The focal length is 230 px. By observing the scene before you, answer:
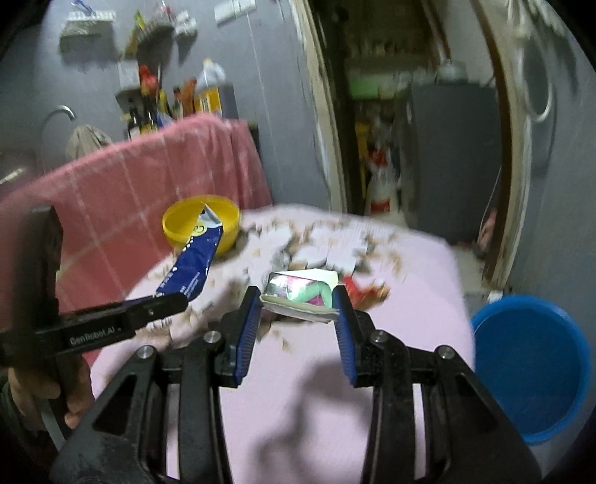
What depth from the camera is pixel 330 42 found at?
109.6cm

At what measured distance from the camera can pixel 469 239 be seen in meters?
0.986

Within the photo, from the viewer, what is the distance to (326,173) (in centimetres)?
74.0

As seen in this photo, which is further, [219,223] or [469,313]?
[469,313]

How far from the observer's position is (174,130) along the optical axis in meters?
0.407

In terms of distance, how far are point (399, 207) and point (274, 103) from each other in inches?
49.70

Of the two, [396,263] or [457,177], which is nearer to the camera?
[396,263]

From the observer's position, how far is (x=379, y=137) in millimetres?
1440

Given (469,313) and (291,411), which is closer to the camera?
(291,411)

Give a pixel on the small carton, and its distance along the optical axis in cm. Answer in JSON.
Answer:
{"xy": [302, 292], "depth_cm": 12.4}

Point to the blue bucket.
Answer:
[533,357]

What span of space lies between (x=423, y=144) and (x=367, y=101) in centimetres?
88.7

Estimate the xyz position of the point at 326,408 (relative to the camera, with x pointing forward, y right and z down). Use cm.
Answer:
(14.6, 2.7, 13.9)

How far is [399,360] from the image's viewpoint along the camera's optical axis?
0.198 feet

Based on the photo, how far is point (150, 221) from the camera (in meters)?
0.362

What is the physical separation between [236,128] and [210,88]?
6.64 inches

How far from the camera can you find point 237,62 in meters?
0.621

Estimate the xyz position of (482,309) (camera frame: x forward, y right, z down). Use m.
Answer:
(0.257, 0.300, 0.114)

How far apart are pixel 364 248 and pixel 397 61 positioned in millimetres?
1957
